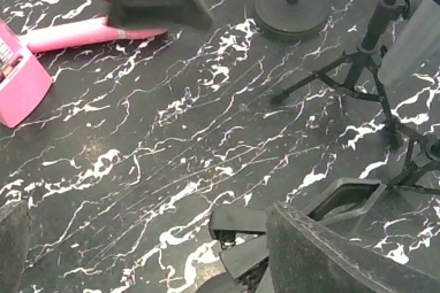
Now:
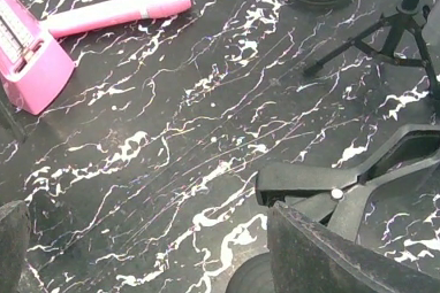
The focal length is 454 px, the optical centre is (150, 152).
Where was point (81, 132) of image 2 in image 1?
[55, 147]
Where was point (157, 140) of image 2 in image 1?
[129, 159]
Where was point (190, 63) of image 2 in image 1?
[164, 85]
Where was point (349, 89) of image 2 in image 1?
[312, 118]
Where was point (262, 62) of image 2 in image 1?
[232, 88]
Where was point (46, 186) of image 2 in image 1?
[19, 199]
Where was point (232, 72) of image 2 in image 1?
[203, 96]
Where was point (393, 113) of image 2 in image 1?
[351, 143]
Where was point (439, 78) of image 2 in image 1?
[394, 112]
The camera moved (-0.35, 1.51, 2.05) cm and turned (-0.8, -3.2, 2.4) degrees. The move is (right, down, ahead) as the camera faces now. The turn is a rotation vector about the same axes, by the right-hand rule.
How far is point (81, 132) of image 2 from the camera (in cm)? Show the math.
Same point in image 1: (55, 147)
Lens distortion: small
Corrected for the turn = (55, 147) rotated by (0.8, 3.2, -2.4) degrees = (81, 144)
Shift in y = 144 - 132 = 12 px
Pixels from centre = 144 - 152 = -8 px
Depth = (focal length × move down - pixels from centre × move ahead) / shift = (454 × 1.51 - (-8) × 2.05) / 12 = (685.54 - (-16.4)) / 12 = 701.94 / 12 = 58.5 cm
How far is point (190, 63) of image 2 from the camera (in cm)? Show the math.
Same point in image 1: (164, 85)
Lens distortion: small
Corrected for the turn = (164, 85) rotated by (0.8, 3.2, -2.4) degrees = (187, 77)
Shift in y = 77 - 63 = 14 px
Pixels from centre = 77 - 152 = -75 px
Depth = (focal length × move down - pixels from centre × move ahead) / shift = (454 × 1.51 - (-75) × 2.05) / 14 = (685.54 - (-153.75)) / 14 = 839.29 / 14 = 59.9 cm
